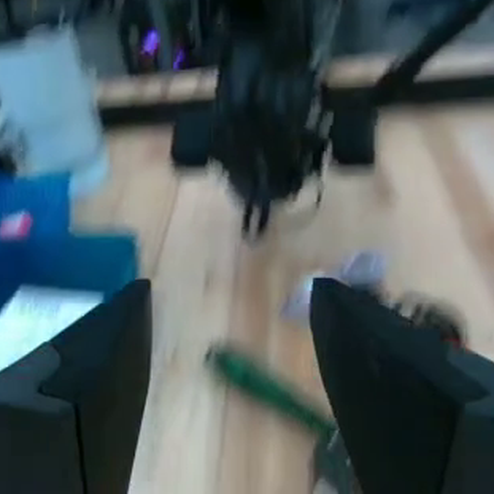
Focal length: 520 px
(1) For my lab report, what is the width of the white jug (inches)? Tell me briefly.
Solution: Roughly 4.3 inches.
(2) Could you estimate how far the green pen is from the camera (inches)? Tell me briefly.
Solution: About 14.4 inches from the camera.
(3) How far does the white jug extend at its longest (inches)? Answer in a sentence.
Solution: It's about 7.8 inches long.
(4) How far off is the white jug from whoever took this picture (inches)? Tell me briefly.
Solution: Estimated at 22.2 inches.
